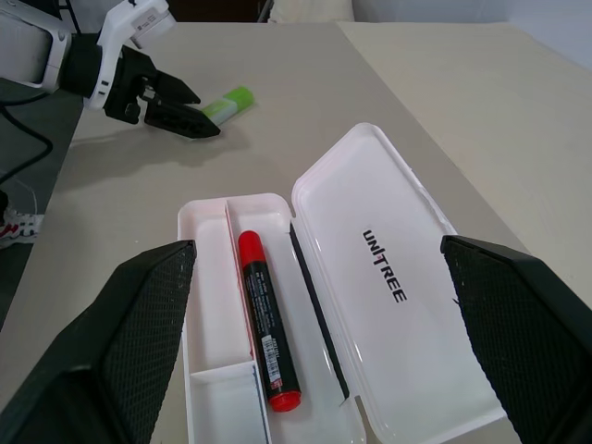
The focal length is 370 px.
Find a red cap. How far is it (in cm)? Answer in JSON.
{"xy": [287, 401], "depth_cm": 19.9}
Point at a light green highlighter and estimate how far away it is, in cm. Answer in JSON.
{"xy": [239, 99], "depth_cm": 41.5}
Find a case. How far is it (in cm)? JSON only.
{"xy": [376, 332], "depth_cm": 20.2}
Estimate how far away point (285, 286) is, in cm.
26.6
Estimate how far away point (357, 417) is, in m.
0.206
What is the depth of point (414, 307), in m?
0.189
